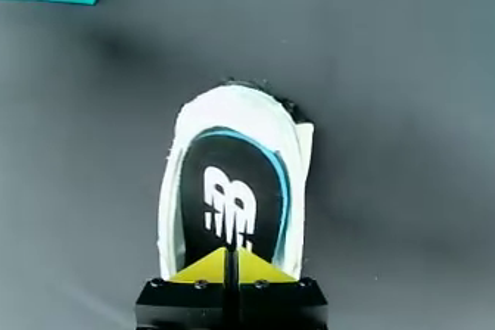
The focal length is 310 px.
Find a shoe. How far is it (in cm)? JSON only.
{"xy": [237, 159], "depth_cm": 15.0}
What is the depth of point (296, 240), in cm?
16.1
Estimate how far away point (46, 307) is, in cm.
28.1
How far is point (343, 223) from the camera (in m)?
0.231
